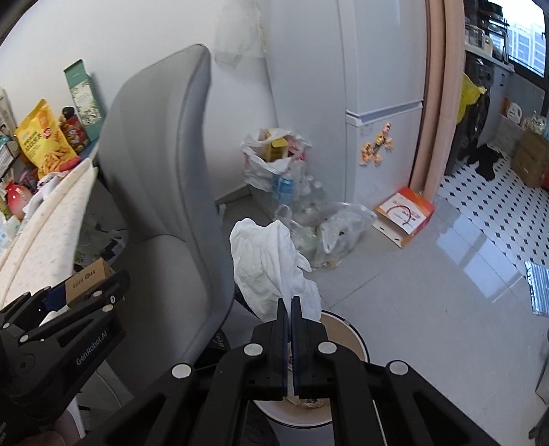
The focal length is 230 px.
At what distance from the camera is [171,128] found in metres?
0.273

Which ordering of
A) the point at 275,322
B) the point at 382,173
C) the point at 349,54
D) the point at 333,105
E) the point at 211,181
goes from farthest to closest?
the point at 211,181 > the point at 382,173 > the point at 333,105 > the point at 349,54 > the point at 275,322

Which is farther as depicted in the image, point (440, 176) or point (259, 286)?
point (440, 176)

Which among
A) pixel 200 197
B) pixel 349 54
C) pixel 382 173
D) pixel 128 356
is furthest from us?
pixel 382 173

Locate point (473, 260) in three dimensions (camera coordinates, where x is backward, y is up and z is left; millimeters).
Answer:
(-816, -158, -974)

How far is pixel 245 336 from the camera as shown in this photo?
81.8cm

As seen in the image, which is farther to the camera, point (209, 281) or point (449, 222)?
point (449, 222)

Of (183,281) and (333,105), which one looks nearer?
(183,281)

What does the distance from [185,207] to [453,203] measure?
4.641 ft

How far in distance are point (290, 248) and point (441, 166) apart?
107.5 cm

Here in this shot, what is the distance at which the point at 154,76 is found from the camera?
0.387 metres

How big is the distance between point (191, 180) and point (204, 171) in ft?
0.128

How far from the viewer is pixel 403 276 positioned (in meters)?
0.861

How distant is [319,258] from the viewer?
3.000ft

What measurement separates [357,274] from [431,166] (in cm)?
63.0

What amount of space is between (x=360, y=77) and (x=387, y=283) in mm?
778

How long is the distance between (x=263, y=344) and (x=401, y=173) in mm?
1118

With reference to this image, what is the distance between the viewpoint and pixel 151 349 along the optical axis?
411mm

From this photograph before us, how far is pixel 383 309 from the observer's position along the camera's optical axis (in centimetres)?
78.5

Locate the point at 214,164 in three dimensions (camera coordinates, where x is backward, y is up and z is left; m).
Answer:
(-1.168, 0.311, 0.317)

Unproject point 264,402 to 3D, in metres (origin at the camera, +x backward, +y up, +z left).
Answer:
(-0.362, -0.357, 0.024)

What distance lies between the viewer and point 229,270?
0.507 m

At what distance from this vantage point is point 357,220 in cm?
78.9
